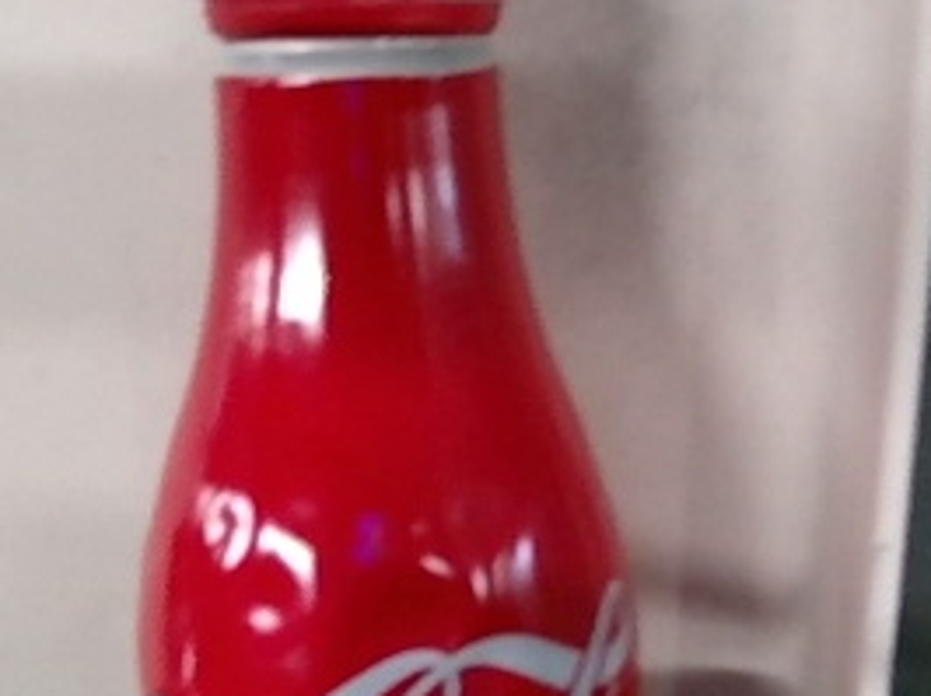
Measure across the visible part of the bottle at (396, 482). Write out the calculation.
Real size: about 4.5 cm
Endpoints: (166, 482), (596, 482)
Size in pixels = 596 - 166 = 430 px
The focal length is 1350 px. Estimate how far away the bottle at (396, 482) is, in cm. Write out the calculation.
Depth = focal length * real size / size in pixels = 1350 * 4.5 / 430 = 14.1 cm
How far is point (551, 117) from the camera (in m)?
0.169
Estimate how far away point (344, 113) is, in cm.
12.9
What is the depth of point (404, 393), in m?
0.131
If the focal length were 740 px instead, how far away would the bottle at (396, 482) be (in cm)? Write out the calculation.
Depth = focal length * real size / size in pixels = 740 * 4.5 / 430 = 7.7 cm
